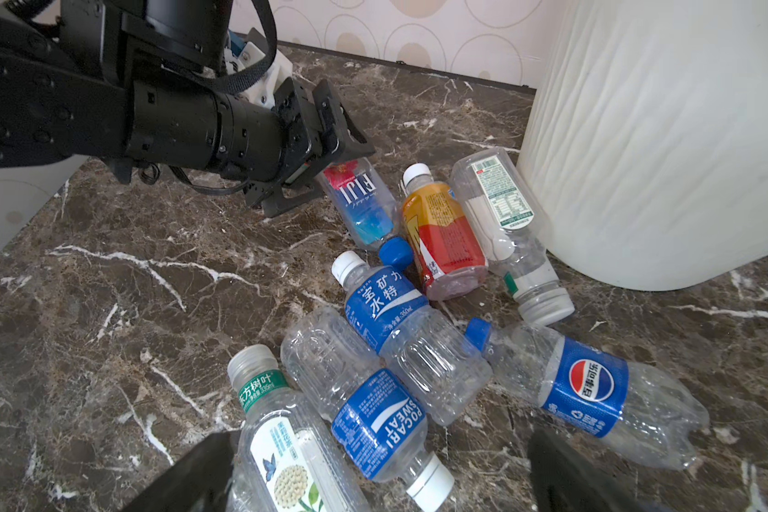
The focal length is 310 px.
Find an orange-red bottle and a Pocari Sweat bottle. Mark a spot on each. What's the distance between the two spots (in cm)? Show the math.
Orange-red bottle: at (445, 233), depth ≈ 27.1 cm
Pocari Sweat bottle: at (379, 422), depth ≈ 21.3 cm
Offset in the image plane ≈ 14.2 cm
Depth offset = 27.1 - 21.3 = 5.8 cm
Distance = √(offset in the image plane² + depth offset²) = √(14.2² + 5.8²) = 15.3 cm
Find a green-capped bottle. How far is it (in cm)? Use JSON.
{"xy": [294, 456], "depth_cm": 21.4}
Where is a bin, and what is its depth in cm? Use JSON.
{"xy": [678, 142], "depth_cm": 16.4}
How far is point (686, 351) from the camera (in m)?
0.264
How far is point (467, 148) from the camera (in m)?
0.382
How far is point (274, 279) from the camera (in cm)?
34.2
